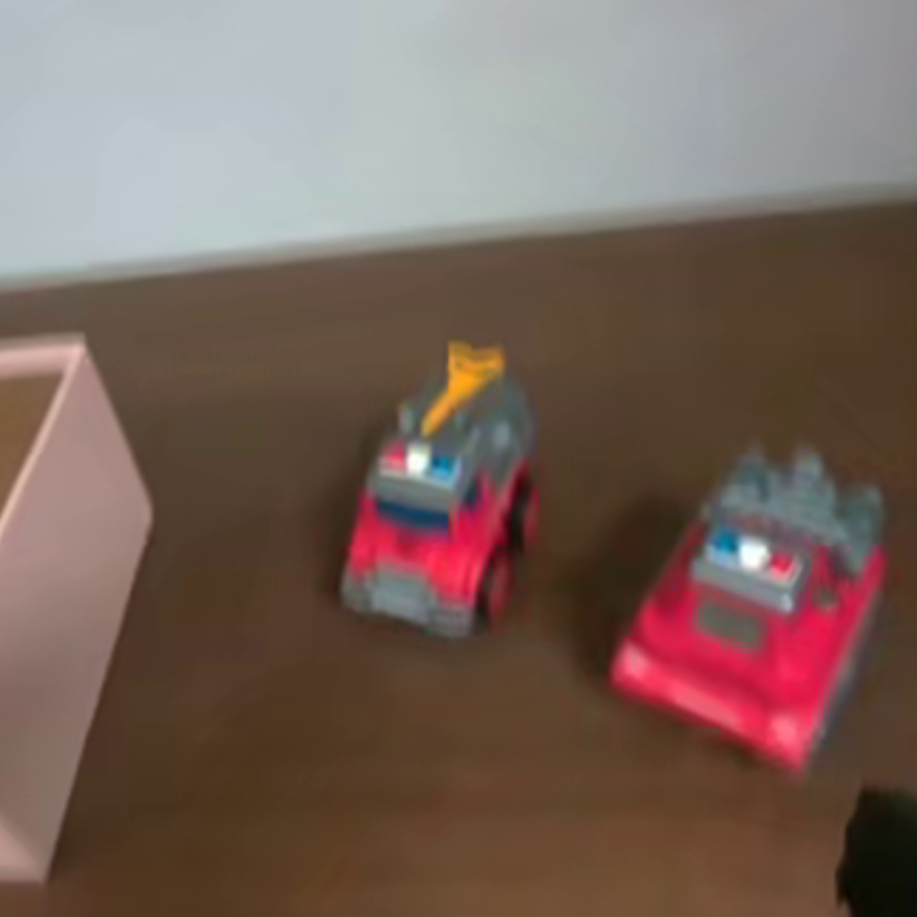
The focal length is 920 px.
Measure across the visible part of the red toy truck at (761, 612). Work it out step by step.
Actual span ≈ 9.6 cm
Edges: (706, 723), (828, 479)
Span in the image = sqrt((828 - 706)^2 + (723 - 479)^2) = 273 px
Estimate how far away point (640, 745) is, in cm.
32.3
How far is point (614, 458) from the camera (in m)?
0.428
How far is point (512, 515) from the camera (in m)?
0.379
